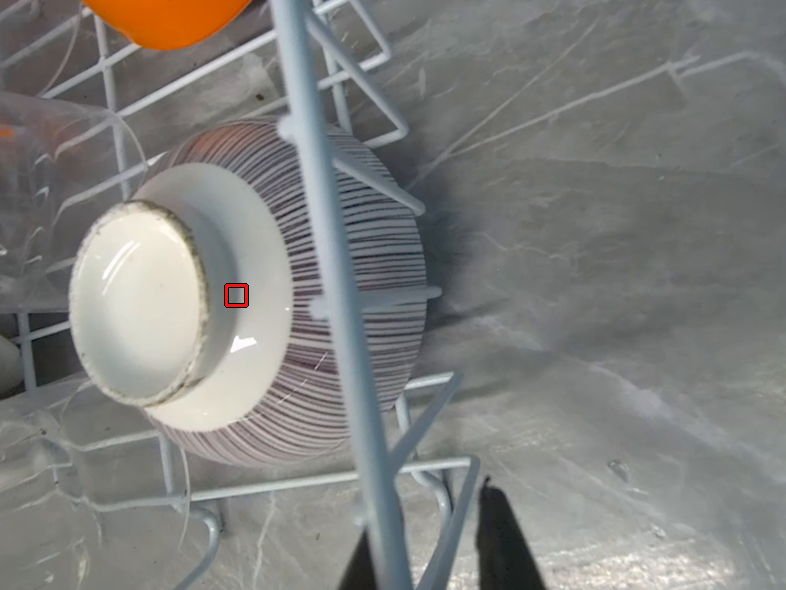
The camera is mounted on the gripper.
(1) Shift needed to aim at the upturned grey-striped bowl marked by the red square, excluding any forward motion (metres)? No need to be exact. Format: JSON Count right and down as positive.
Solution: {"right_m": -0.05, "down_m": -0.01}
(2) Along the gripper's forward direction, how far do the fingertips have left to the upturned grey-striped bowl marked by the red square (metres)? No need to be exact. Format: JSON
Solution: {"estimate_m": 0.05}
